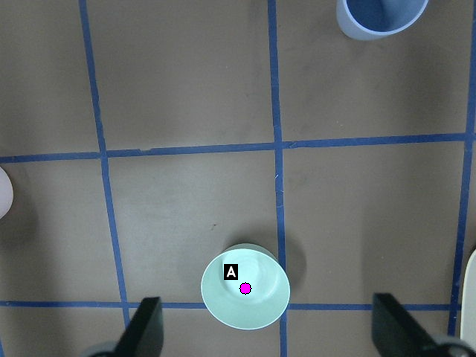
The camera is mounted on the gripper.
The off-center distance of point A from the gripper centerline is 0.006 m left.
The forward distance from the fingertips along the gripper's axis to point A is 0.329 m.
